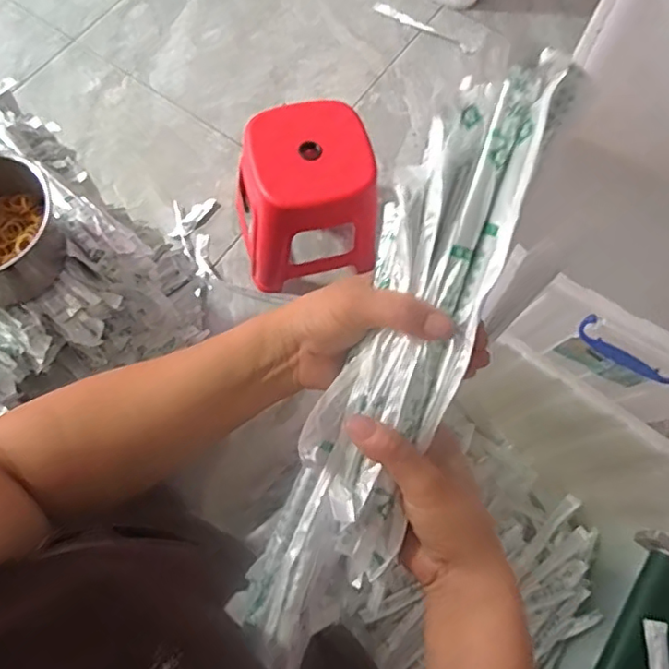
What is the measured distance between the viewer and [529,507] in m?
1.149

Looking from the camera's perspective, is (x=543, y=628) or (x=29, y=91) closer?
(x=543, y=628)

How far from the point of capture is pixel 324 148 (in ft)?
3.806

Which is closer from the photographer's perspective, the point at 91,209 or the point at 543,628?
the point at 91,209

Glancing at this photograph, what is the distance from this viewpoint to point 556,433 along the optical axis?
1.055 metres

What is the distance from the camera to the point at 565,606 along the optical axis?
1089 millimetres

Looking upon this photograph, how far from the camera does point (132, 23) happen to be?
160.5 cm

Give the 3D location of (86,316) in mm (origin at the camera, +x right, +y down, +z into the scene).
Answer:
(-242, -17, 539)

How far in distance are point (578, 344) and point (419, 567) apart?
0.856 meters

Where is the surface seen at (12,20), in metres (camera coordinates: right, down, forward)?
(-0.964, -0.939, 1.620)

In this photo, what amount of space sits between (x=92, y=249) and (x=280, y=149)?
695 millimetres

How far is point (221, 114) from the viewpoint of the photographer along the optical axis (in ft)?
4.983

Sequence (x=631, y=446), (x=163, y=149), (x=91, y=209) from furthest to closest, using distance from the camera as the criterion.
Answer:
1. (x=163, y=149)
2. (x=631, y=446)
3. (x=91, y=209)

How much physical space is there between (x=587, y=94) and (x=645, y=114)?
0.148 meters

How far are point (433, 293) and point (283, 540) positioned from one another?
0.546ft

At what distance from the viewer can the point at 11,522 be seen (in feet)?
0.925

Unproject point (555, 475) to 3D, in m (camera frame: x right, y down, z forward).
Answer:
(0.424, 0.271, 1.148)

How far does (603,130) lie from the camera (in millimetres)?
1517

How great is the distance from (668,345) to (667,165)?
0.843 m

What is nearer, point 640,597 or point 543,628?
point 640,597

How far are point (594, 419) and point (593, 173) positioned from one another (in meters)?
0.944

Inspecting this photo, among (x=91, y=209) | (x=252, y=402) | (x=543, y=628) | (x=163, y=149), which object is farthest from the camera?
(x=163, y=149)

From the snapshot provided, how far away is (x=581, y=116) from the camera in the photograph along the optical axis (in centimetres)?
149.6
